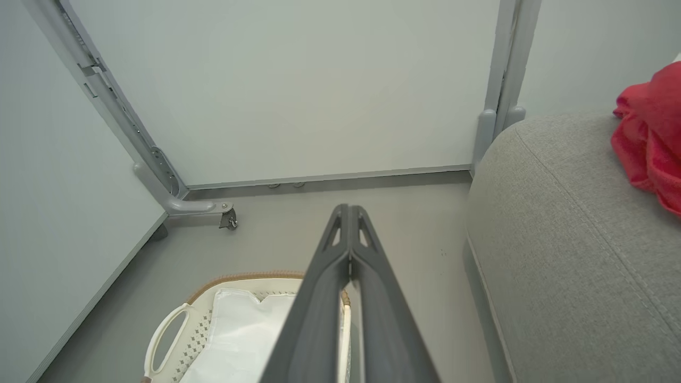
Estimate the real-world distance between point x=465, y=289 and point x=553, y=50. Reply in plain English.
It's about 55.1 centimeters.
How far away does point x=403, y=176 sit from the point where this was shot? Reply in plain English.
The camera is 86.3 centimeters from point x=403, y=176.
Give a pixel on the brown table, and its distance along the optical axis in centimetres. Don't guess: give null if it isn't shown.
null
